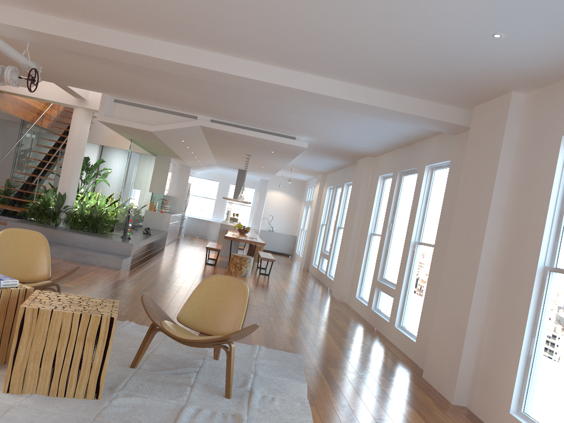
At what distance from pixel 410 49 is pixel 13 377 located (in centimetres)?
353

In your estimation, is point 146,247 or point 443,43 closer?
point 443,43

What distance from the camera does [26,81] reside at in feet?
18.1

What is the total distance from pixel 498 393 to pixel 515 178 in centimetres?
179

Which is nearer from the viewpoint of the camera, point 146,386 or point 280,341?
point 146,386

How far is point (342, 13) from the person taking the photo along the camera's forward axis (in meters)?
3.41

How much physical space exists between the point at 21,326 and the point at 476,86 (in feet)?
13.2

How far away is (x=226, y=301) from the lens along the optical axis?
13.3ft

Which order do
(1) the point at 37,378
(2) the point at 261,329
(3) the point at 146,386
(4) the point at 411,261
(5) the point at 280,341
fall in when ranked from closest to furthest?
(1) the point at 37,378, (3) the point at 146,386, (5) the point at 280,341, (2) the point at 261,329, (4) the point at 411,261

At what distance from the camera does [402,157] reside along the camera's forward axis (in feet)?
24.1

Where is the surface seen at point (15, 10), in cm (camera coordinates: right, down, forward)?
(-255, -193, 468)

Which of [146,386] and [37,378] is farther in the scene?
[146,386]

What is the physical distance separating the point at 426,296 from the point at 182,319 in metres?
2.92

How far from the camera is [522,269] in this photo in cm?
385

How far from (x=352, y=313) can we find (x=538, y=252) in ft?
14.9

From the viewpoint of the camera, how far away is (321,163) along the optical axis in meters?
11.3

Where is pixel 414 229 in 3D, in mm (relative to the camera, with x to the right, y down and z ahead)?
(1718, 232, 6333)

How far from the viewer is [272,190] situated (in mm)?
17497

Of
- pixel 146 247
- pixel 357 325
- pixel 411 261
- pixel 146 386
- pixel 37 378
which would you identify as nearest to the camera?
pixel 37 378

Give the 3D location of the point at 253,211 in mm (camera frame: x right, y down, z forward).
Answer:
(-1065, -10, 17985)

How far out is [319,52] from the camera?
426 centimetres

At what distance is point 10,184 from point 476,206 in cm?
903

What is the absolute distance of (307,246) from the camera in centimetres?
1370
